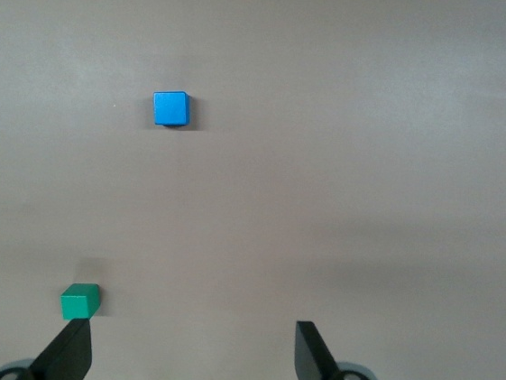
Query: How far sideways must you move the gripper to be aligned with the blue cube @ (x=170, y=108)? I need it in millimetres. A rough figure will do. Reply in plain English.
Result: The left/right displacement of the blue cube @ (x=170, y=108) relative to the tool tip is 60 mm to the left.
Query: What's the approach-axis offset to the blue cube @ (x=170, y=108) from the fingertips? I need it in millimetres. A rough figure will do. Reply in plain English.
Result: The approach depth from the fingertips to the blue cube @ (x=170, y=108) is about 392 mm.
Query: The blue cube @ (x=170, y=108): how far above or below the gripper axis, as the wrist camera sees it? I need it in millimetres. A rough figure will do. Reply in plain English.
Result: The TCP, moving up or down in the tool frame to center on the blue cube @ (x=170, y=108), needs to go 159 mm up.
